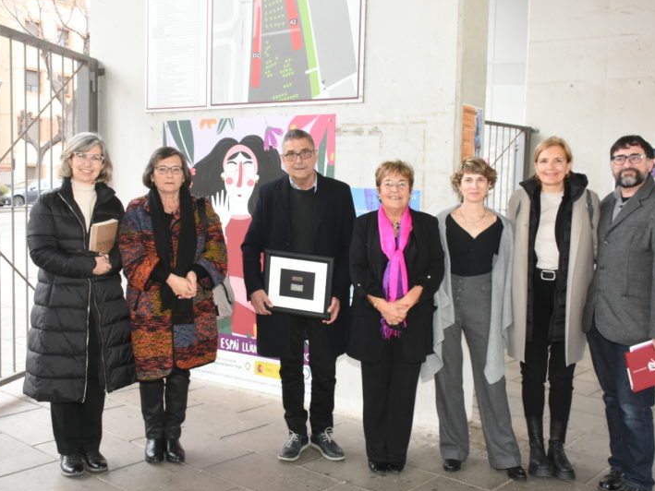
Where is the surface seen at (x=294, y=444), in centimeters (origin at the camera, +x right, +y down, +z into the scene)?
(-20, 118, 403)

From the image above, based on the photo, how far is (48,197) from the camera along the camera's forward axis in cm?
363

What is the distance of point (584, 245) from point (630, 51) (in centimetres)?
693

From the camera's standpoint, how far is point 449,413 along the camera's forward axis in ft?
12.8

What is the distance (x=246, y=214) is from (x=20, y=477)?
2438 millimetres

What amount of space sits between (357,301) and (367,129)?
1497mm

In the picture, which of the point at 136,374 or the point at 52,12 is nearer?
the point at 136,374

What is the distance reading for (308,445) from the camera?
4.15 m

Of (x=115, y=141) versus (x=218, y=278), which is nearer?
(x=218, y=278)

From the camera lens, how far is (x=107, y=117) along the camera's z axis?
604 centimetres

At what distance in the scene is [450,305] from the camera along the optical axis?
3698 millimetres

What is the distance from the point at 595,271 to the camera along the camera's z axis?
3557 mm

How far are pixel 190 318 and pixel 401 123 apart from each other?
192 centimetres

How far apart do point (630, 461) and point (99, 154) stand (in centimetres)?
324

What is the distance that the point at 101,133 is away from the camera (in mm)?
6090

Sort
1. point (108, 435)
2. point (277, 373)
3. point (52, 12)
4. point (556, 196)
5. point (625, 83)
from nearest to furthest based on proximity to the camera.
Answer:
point (556, 196)
point (108, 435)
point (277, 373)
point (625, 83)
point (52, 12)

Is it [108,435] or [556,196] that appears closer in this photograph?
[556,196]

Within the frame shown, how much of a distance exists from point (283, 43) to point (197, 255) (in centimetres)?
194

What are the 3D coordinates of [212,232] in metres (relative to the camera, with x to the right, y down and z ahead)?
(-0.67, -0.08, 3.97)

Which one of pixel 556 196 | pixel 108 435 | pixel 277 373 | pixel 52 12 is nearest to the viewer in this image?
pixel 556 196

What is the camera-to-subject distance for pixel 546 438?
4371 millimetres

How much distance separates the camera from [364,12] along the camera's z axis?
4.64 meters

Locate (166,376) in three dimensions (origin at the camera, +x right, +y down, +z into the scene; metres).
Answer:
(-0.90, 0.73, 3.81)
